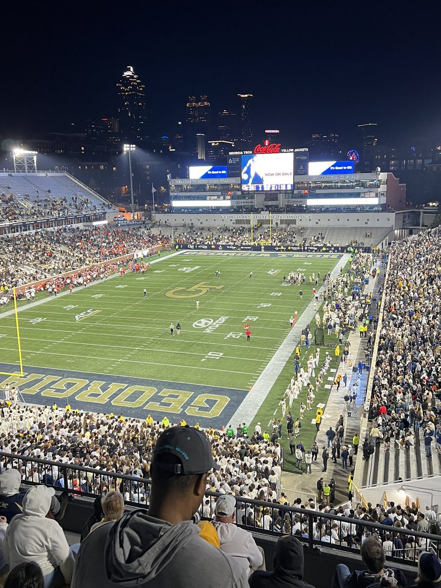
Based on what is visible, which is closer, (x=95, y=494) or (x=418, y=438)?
(x=95, y=494)

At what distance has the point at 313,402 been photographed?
2151 cm

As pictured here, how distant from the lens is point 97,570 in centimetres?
186

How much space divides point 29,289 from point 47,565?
39481 millimetres

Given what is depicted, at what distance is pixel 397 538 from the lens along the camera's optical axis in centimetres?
826

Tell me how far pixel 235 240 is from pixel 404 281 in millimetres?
39610

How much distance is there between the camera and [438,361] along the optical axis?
19256mm

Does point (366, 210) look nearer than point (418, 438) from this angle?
No

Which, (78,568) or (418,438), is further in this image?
(418,438)

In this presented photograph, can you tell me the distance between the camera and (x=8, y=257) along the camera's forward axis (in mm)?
48991

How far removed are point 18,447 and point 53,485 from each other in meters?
7.24

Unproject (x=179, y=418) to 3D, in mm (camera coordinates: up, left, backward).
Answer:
(-4753, 1562, -19917)

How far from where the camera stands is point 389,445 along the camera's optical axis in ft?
53.2

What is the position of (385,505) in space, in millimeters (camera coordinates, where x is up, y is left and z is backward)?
(-5003, -3924, -12480)

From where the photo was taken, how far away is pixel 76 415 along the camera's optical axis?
18555mm

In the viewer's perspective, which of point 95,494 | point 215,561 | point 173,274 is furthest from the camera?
point 173,274

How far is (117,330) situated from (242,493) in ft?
67.3

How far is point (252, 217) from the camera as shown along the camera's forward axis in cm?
7796

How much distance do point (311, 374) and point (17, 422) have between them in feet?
41.8

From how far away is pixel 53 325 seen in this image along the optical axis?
32762 mm

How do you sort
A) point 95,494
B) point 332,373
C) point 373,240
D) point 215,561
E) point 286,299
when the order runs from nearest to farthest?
point 215,561 < point 95,494 < point 332,373 < point 286,299 < point 373,240

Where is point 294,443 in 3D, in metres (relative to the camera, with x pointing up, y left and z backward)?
(-5.18, -2.56, -18.17)

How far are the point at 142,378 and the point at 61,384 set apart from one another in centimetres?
360
